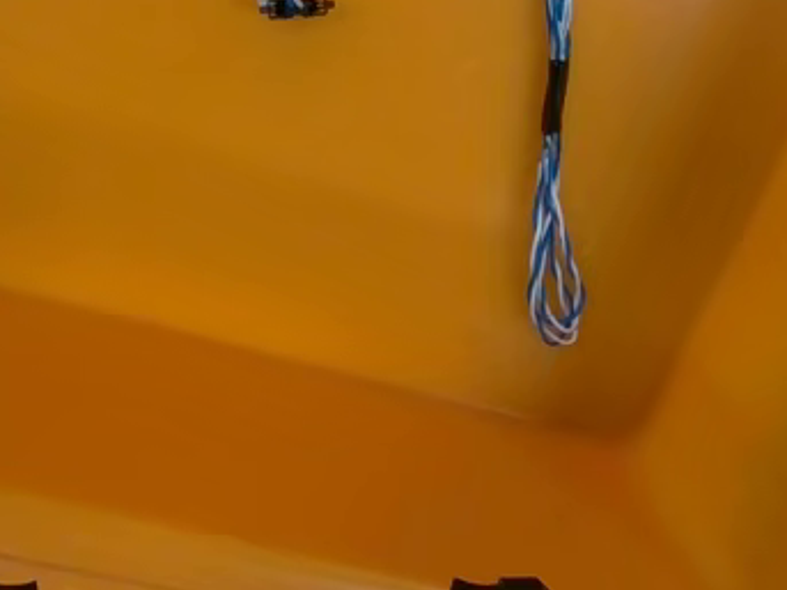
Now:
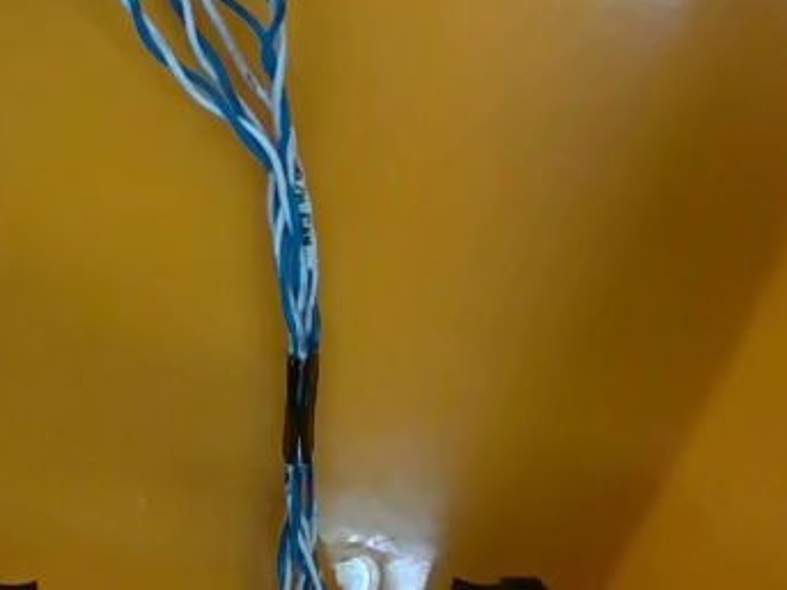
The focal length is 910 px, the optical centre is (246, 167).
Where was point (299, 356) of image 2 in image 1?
[560, 59]
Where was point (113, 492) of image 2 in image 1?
[428, 165]
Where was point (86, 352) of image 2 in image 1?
[420, 66]
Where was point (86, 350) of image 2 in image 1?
[421, 64]
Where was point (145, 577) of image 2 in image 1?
[442, 227]
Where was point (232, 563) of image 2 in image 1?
[499, 216]
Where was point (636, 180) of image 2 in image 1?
out of view
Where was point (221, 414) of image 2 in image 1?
[501, 108]
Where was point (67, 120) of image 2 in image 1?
out of view
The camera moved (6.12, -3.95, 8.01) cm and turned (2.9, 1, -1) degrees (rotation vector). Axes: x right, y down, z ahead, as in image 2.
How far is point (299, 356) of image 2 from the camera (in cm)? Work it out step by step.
Match in image 1: (560, 59)
Lens distortion: small
Corrected for the turn = (560, 59) rotated by (-2.9, -1, 1) degrees = (542, 111)
Disparity in y = 111 − 356 = -245 px
Pixels from centre = 111 − 167 = -56 px
Depth = (focal length × move down − pixels from centre × move ahead) / disparity = (910 × (-3.95) − (-56) × 8.01) / (-245) = (-3594.5 − (-448.56)) / (-245) = -3145.94 / (-245) = 12.8 cm
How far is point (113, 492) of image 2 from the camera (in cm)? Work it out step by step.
Match in image 1: (428, 165)
Lens distortion: small
Corrected for the turn = (428, 165) rotated by (-2.9, -1, 1) degrees = (411, 214)
Disparity in x = 411 − 113 = 298 px
Pixels from centre = 411 − 246 = 165 px
Depth = (focal length × move right − pixels from centre × move ahead) / disparity = (910 × 6.12 − 165 × 8.01) / 298 = (5569.2 − 1321.65) / 298 = 4247.55 / 298 = 14.3 cm
